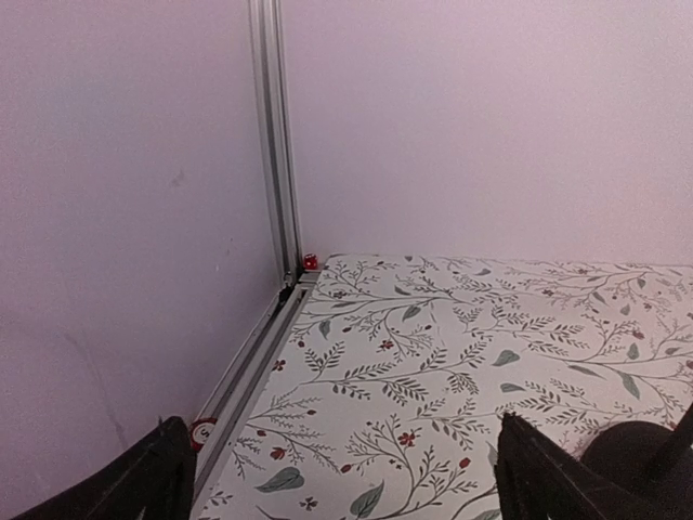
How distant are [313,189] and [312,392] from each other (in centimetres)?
29.3

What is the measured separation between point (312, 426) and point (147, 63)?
31.5 cm

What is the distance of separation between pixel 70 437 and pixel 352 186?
428 mm

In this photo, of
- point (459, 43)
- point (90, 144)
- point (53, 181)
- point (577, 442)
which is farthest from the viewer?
point (459, 43)

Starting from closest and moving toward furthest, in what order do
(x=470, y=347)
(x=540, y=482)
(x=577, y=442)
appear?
(x=540, y=482) < (x=577, y=442) < (x=470, y=347)

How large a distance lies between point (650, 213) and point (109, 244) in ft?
2.12

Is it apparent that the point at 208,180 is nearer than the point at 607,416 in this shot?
No

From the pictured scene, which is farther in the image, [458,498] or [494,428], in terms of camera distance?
[494,428]

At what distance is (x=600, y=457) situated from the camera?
7.49 inches

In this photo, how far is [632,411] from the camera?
9.09 inches

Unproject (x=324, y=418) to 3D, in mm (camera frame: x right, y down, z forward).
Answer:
(-15, 131, 276)

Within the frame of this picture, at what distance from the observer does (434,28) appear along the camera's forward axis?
38.5cm

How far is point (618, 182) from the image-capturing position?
410 millimetres

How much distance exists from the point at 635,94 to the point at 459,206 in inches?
11.92

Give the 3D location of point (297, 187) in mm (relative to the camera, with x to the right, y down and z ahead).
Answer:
(-64, -94, 509)

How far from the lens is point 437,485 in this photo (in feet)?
0.70

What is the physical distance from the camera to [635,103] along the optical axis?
0.36 m

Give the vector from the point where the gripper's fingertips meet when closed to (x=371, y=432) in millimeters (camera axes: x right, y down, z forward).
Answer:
(22, 85, 167)

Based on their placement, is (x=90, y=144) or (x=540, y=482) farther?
(x=90, y=144)

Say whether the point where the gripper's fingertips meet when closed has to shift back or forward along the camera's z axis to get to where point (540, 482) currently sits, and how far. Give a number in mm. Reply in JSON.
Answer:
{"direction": "back", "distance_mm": 28}

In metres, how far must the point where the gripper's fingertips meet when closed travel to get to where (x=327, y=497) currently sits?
0.16

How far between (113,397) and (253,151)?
12.82 inches

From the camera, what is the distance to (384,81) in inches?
16.77

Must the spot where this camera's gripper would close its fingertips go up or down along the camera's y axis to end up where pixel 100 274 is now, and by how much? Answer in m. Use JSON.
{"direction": "up", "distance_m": 0.038}

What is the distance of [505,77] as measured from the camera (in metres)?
0.39

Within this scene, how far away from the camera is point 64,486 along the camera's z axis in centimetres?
16.0

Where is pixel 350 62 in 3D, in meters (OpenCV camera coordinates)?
(0.009, -0.243, 0.423)
